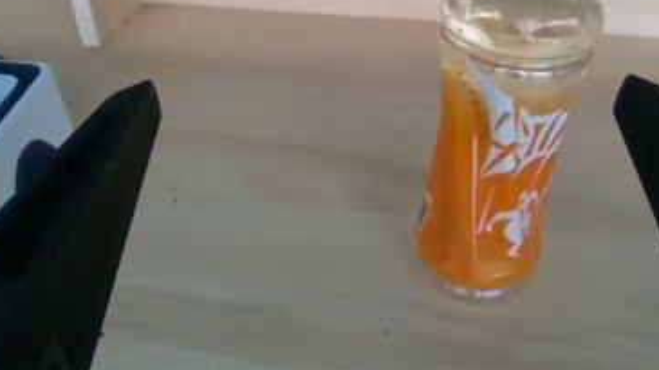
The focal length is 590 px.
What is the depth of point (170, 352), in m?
0.30
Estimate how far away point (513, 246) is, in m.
0.29
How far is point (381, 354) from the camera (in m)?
0.30
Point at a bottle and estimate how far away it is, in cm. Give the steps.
Pixel: (520, 29)
Endpoints: (440, 48), (578, 86)
Size in the image = √((578 − 440)² + (86 − 48)²) = 143 px
True size ≈ 5.9 cm
Distance from the camera = focal length × true size / size in the image = 590 × 5.9 / 143 = 24.3 cm
